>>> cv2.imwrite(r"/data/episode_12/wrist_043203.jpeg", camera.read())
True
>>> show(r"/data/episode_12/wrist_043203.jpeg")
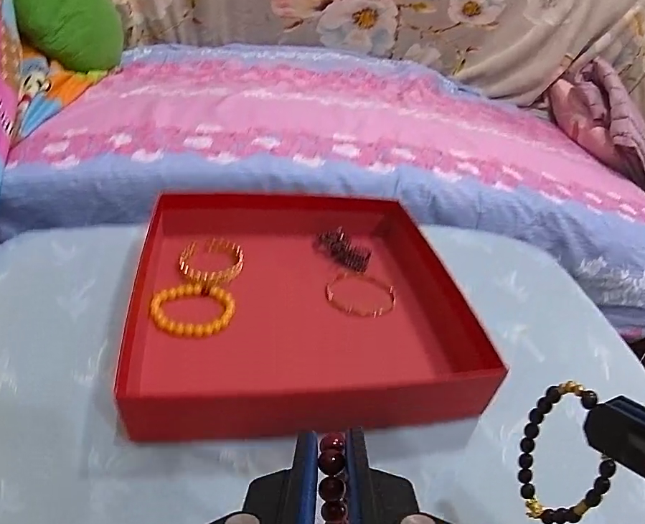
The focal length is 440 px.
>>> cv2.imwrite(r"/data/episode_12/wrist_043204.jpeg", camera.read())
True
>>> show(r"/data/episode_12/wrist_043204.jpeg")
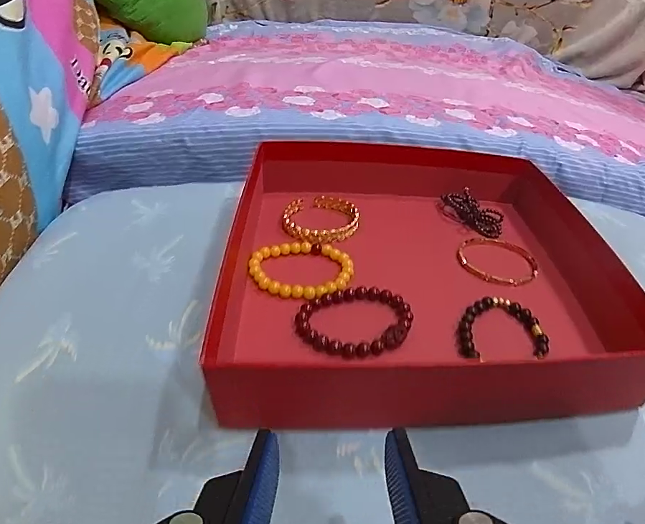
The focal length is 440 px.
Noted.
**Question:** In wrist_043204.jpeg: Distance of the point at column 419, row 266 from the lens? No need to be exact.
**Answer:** 30 cm

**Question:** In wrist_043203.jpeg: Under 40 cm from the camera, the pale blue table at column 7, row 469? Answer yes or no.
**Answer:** yes

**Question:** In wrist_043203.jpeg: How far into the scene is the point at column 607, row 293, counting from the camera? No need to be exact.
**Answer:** 60 cm

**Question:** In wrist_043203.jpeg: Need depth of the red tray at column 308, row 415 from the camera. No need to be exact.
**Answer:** 24 cm

